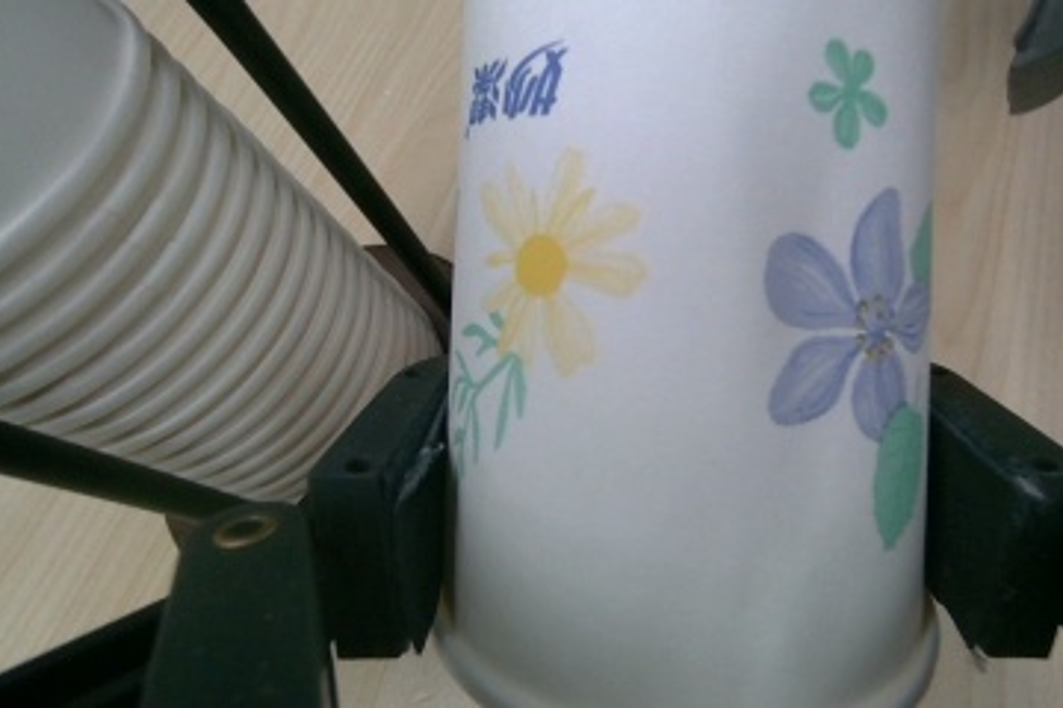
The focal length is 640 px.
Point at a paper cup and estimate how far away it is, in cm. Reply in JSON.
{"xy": [695, 284], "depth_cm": 5.2}
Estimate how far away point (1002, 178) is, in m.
0.19
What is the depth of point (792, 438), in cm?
5.3
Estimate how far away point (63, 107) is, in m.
0.08
